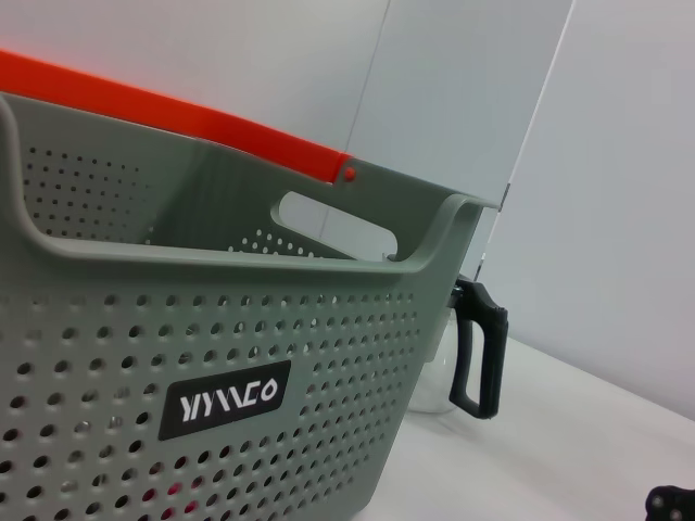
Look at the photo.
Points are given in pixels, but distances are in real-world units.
The distance separating the spot at x=454, y=249 and the spot at x=30, y=408 is roughly 21.5cm.
The nearer to the camera, of the spot at x=30, y=408 and the spot at x=317, y=335, is the spot at x=30, y=408.
From the camera, the spot at x=362, y=241 is more distant than the spot at x=358, y=23 by 14.7cm.
From the camera's viewpoint, the closer of the spot at x=454, y=249 and the spot at x=560, y=58 is the spot at x=454, y=249.
The depth at the spot at x=406, y=291 is 31.7cm.
Going straight from the spot at x=560, y=58 to the spot at x=406, y=291 covers 70.7cm.
